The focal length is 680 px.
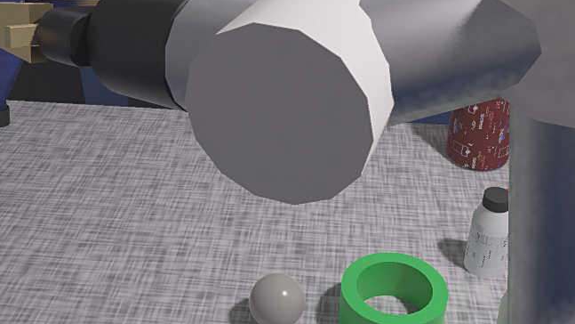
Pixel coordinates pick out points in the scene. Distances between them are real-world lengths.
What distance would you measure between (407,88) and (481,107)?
599 mm

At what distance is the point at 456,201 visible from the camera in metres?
0.88

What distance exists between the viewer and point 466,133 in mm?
917

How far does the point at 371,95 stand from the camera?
292mm

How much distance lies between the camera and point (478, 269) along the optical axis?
2.488 feet

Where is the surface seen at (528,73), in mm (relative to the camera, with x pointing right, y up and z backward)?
(118, 43, -330)

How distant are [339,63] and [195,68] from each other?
70mm

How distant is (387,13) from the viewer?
32.0 centimetres

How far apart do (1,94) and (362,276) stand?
0.39 metres

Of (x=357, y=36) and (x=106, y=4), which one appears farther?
(x=106, y=4)

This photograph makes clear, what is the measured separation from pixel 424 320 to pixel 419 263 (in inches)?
3.21

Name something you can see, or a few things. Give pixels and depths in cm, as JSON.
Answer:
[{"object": "ball", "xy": [276, 301], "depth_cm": 66.2}, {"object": "bottle", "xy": [489, 235], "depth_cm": 73.0}]

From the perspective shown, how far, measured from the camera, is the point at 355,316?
0.66 meters

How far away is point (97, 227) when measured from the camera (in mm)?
833

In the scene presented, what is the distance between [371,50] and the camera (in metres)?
0.31

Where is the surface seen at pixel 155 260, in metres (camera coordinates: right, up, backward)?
(-0.150, -0.112, -0.783)
